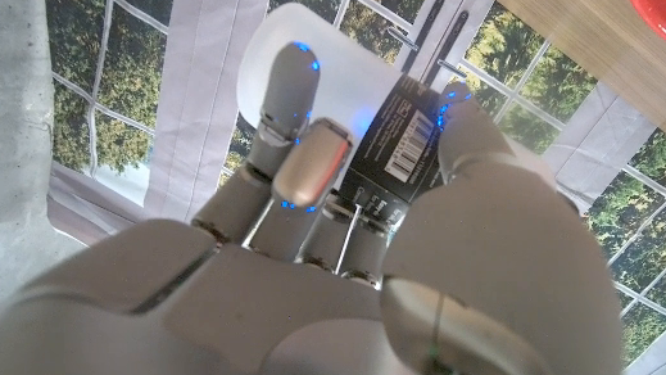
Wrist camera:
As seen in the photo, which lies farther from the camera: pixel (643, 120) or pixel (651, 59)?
Pixel (643, 120) sits farther back.
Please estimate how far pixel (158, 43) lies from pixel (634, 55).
Around 73.5 centimetres, point to point.
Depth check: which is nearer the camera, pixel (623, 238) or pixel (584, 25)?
The closer one is pixel (584, 25).
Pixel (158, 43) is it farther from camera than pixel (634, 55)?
Yep.
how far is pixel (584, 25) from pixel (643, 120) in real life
Looks like 29.3 centimetres.
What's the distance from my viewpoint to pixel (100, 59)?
60.5 centimetres, roughly.
